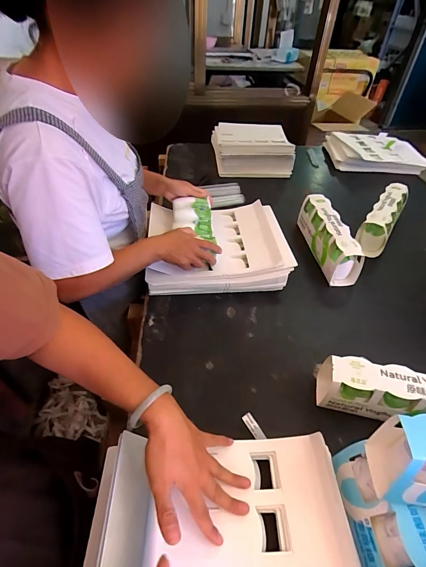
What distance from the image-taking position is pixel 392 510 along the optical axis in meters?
0.359

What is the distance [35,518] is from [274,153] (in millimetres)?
1126

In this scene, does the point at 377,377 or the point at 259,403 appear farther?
the point at 259,403

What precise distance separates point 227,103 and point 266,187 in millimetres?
649

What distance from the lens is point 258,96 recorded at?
1.542 m

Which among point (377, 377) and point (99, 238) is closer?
point (377, 377)

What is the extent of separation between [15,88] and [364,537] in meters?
0.775

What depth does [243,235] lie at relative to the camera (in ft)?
2.612

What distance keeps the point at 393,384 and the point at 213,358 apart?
30.3cm

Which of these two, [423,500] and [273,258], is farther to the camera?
[273,258]

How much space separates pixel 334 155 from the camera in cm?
118.5

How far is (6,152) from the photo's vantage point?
446 mm

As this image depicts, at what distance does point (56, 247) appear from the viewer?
49.6 centimetres

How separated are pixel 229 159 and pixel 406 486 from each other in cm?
100.9

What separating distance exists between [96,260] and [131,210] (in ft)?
0.490

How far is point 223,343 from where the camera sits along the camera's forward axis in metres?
0.629

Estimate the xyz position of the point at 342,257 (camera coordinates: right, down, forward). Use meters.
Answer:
(0.292, -0.059, 0.702)

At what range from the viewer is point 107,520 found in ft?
1.328

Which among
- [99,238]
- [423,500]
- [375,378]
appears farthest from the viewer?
[99,238]

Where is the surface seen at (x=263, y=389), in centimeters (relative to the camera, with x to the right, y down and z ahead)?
(9.2, 19.2, 56.6)

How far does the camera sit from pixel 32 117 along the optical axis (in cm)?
44.0

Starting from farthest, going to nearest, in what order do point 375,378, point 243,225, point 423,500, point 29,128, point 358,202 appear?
point 358,202 → point 243,225 → point 375,378 → point 29,128 → point 423,500

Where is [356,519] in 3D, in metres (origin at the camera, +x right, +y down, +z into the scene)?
(0.183, 0.302, 0.397)
